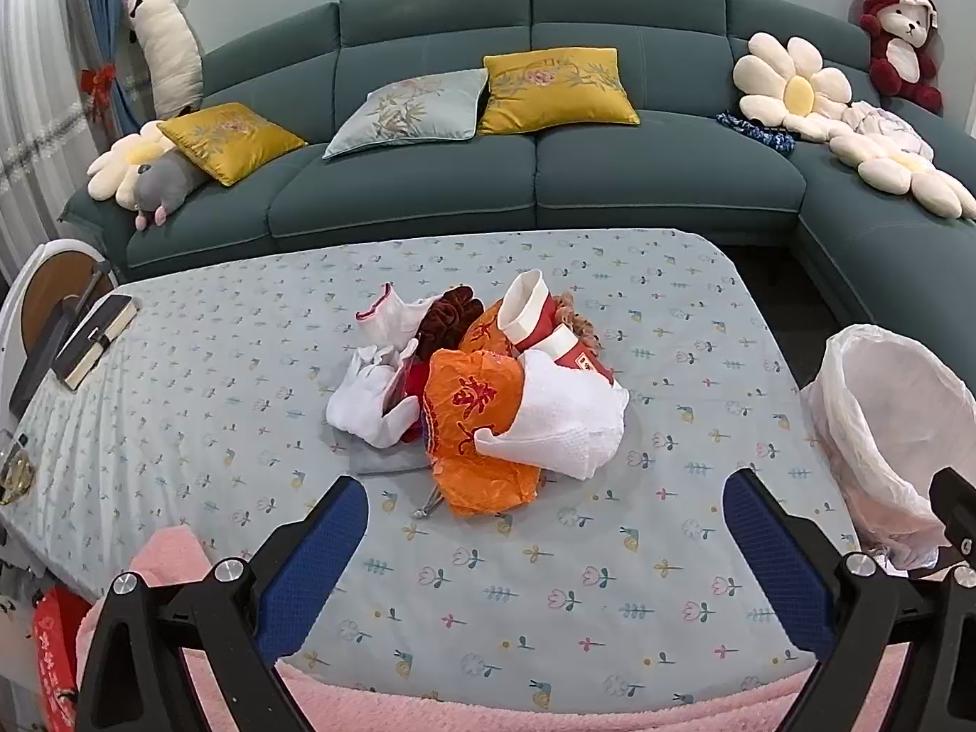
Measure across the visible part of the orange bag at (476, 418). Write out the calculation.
Physical size ≈ 12.4 cm
Endpoints: (465, 353), (492, 514)
Apparent size = sqrt((492 - 465)^2 + (514 - 353)^2) = 163 px
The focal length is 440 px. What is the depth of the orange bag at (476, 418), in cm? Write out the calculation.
Distance = focal length * physical size / apparent size = 440 * 12.4 / 163 = 33.5 cm
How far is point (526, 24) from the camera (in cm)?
121.0
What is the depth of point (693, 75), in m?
1.213
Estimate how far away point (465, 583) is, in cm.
28.4
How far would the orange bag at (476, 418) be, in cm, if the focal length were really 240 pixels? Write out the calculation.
Distance = focal length * physical size / apparent size = 240 * 12.4 / 163 = 18.3 cm
